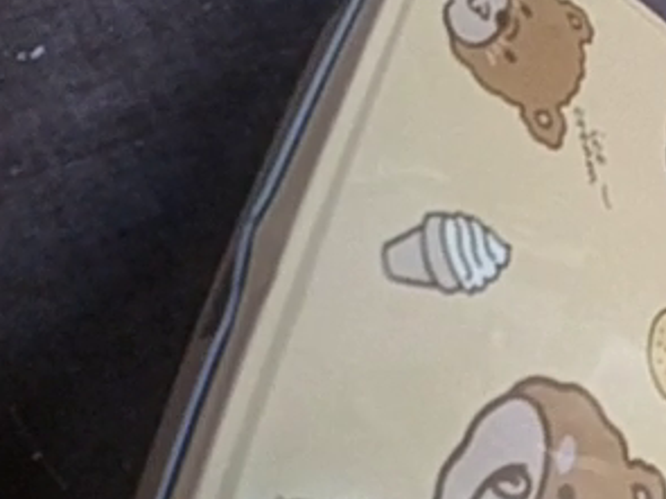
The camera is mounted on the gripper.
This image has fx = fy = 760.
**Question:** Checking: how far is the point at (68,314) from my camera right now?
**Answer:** about 14.1cm

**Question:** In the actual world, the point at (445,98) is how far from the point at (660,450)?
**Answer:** about 7.4cm

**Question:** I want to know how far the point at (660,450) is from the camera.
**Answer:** about 12.6cm

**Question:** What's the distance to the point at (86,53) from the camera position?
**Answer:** about 15.9cm

